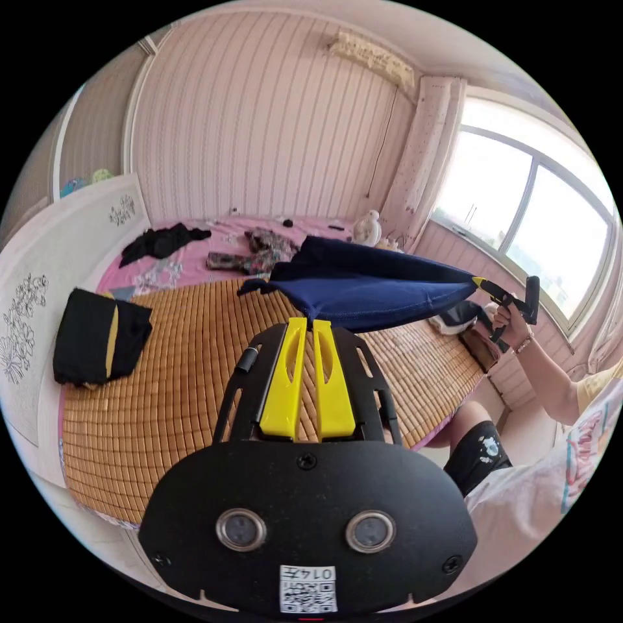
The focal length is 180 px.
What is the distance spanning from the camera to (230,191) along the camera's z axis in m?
1.321

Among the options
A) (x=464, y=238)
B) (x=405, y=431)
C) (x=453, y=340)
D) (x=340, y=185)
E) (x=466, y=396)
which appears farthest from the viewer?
(x=340, y=185)

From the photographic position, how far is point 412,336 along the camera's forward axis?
0.715 metres

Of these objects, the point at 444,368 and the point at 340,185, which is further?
the point at 340,185

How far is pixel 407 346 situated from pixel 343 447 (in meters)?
0.719

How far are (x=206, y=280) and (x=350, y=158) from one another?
6.208 ft

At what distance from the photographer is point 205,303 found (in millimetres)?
624

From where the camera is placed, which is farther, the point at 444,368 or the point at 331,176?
the point at 331,176

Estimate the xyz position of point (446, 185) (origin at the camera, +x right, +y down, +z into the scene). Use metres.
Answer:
(1.457, -1.447, 1.372)

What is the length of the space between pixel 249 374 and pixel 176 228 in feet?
4.927

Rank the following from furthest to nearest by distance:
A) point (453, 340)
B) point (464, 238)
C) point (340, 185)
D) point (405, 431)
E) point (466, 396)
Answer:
point (340, 185) → point (464, 238) → point (453, 340) → point (466, 396) → point (405, 431)

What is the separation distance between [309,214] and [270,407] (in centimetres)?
208.4

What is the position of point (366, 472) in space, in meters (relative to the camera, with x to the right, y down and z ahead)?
(0.016, 0.046, 0.042)

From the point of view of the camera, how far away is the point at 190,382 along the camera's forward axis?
404 millimetres

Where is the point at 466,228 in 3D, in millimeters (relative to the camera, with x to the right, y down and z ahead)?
(1594, -934, 1372)

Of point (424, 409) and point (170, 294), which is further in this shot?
point (170, 294)

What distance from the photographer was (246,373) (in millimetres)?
79

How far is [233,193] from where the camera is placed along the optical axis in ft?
4.397

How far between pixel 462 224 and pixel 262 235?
6.508 ft

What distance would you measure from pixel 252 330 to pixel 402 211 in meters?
2.158

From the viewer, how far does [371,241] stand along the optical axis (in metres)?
1.200

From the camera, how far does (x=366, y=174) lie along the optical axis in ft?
5.436

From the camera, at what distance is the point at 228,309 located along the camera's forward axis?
2.046 ft
